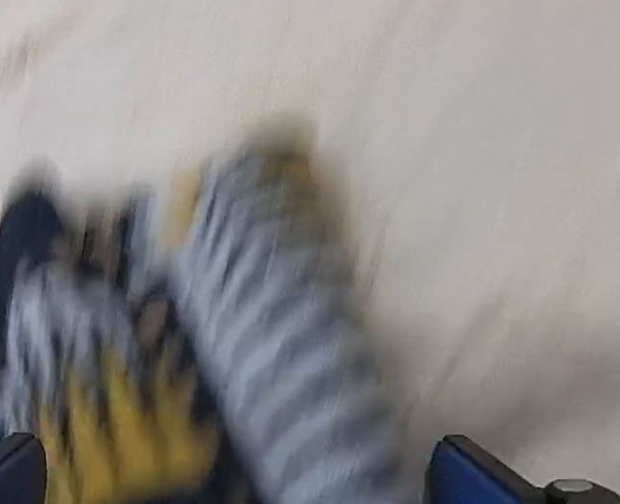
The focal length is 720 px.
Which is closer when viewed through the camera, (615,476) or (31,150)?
(615,476)

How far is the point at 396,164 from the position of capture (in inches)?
7.43

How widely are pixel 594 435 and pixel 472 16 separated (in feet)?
0.435

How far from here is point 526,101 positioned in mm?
176

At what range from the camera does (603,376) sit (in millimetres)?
130

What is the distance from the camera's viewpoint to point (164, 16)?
1.139 ft

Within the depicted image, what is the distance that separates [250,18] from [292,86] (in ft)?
0.228

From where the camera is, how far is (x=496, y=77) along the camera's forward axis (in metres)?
0.186

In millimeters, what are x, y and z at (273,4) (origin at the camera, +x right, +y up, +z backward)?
(-14, 103, -286)

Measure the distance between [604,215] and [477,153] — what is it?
4.1cm

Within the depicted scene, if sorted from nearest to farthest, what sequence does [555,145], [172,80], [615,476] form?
[615,476] → [555,145] → [172,80]

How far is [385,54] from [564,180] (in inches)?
3.31

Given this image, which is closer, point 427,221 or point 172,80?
point 427,221

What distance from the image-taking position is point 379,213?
183 millimetres

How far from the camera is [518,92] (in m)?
0.179

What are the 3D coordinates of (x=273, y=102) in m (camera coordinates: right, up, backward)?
(-0.012, 0.050, -0.238)

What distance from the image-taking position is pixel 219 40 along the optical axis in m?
0.294
